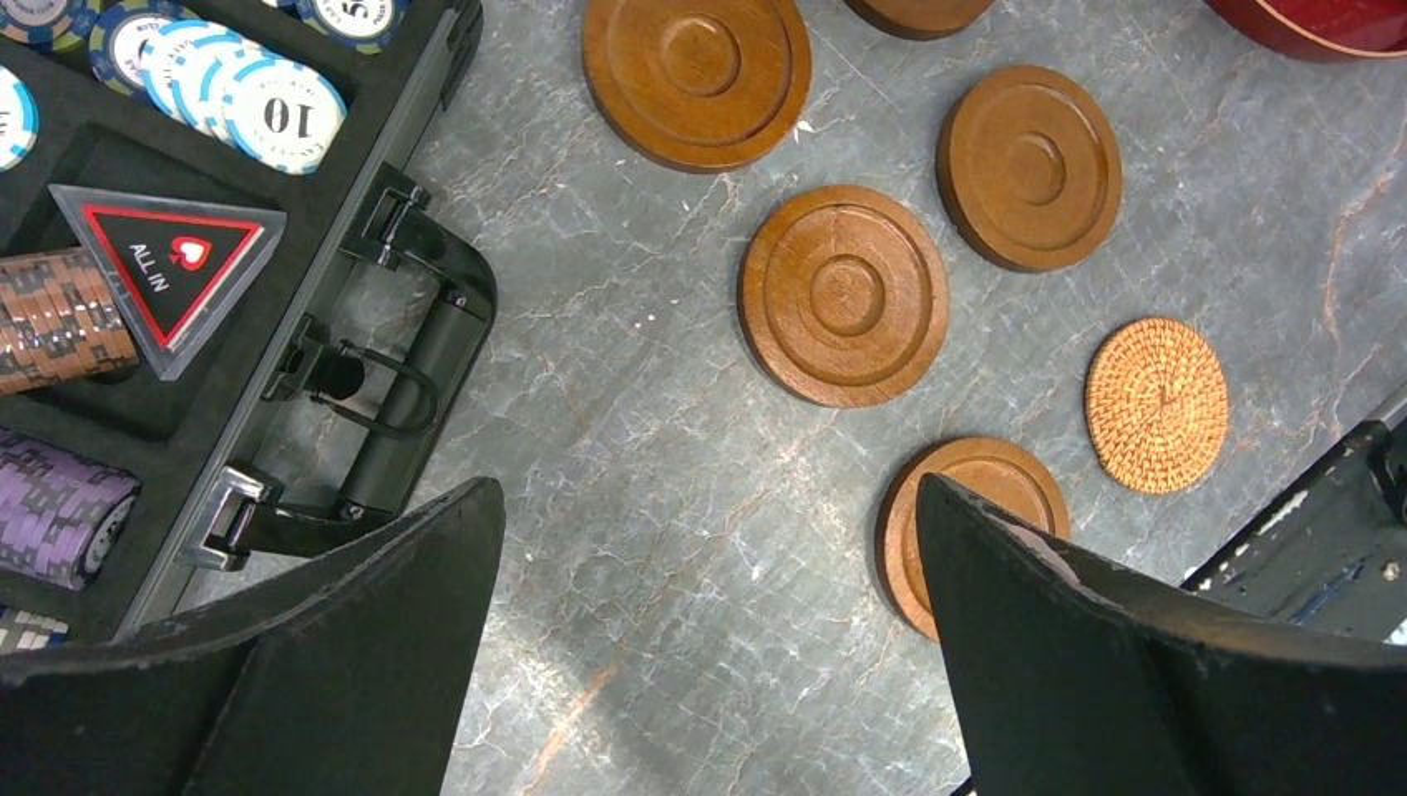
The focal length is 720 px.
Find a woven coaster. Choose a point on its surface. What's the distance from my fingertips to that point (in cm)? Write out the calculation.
Where the fingertips would meet: pixel (705, 490), depth ~ 14.9 cm
Woven coaster: pixel (1155, 390), depth ~ 40.2 cm
Forward = object depth - fingertip depth = 40.2 - 14.9 = 25.3 cm
Right of the fingertips ~ 25.1 cm
Down from the fingertips ~ -2.4 cm
Straight-line distance = sqrt(forward**2 + right**2 + down**2) = sqrt(25.3**2 + 25.1**2 + (-2.4)**2) = 35.7 cm
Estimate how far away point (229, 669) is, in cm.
6.4
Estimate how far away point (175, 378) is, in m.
0.247
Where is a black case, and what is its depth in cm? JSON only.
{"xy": [168, 430], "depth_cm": 24.8}
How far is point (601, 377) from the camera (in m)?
0.330
